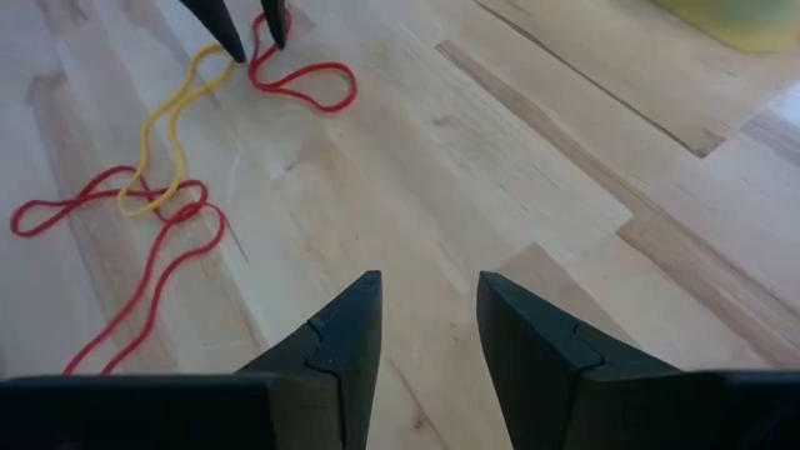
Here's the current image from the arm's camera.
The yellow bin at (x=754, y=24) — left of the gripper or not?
No
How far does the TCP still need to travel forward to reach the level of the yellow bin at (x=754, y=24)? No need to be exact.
15 centimetres
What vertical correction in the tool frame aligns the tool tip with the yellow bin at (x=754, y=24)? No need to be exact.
8 centimetres up
